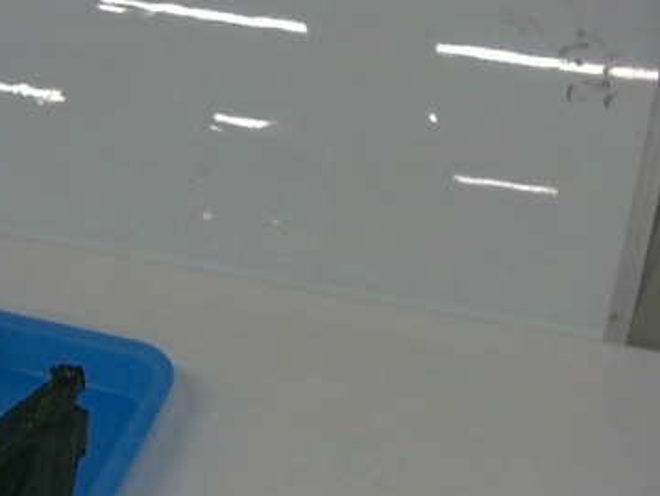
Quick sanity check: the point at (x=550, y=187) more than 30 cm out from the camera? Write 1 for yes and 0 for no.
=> 1
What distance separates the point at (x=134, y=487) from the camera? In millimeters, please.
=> I'd estimate 431 mm.
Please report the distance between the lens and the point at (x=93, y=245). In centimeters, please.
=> 63.9 cm, roughly.
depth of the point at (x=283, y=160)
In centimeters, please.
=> Its depth is about 61.3 cm.
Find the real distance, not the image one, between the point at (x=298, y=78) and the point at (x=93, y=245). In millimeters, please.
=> ~229 mm
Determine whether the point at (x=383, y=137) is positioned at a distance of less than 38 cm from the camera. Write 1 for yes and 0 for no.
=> 0
